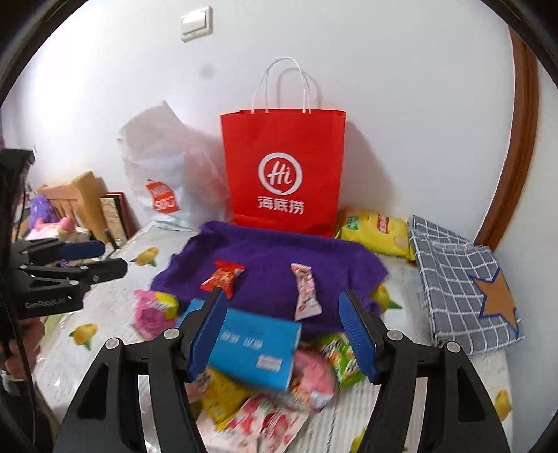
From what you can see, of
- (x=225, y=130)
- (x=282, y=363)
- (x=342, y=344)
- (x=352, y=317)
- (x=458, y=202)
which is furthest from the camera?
(x=458, y=202)

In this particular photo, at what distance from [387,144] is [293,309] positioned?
385 millimetres

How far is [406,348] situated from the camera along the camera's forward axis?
63mm

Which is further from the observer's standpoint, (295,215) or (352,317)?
(295,215)

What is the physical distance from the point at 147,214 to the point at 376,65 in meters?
0.647

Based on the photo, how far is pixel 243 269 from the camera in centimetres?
38.5

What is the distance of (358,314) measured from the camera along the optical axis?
0.089 meters

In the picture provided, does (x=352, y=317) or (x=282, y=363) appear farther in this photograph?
(x=282, y=363)

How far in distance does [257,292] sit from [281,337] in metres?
0.132

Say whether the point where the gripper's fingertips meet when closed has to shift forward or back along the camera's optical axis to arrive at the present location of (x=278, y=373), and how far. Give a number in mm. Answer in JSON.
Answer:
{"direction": "forward", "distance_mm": 68}

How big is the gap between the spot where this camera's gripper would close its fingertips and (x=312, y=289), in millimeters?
211

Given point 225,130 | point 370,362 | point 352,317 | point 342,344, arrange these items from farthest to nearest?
point 225,130 → point 342,344 → point 352,317 → point 370,362

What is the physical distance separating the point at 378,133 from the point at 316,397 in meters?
0.472

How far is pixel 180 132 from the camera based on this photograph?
1.234 ft

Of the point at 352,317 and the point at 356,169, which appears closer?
the point at 352,317

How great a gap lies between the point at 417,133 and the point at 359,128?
134mm

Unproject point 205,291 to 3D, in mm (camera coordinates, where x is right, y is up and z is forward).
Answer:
(-133, -93, 344)

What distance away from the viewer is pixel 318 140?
327 mm

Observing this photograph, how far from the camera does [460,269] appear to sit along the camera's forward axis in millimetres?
355

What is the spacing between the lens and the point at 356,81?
0.328 m

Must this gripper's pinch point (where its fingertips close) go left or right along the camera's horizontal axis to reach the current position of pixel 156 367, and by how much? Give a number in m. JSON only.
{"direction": "left", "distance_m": 0.043}

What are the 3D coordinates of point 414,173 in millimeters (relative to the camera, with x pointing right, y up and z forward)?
(303, 147, 414)

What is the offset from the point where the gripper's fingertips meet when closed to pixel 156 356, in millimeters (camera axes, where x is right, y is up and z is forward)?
(-46, -6, -72)

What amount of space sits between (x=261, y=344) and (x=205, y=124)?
0.494 m

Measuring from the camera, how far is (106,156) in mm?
591

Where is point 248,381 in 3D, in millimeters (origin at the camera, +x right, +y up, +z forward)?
(-39, -162, 199)

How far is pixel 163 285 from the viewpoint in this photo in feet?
1.032
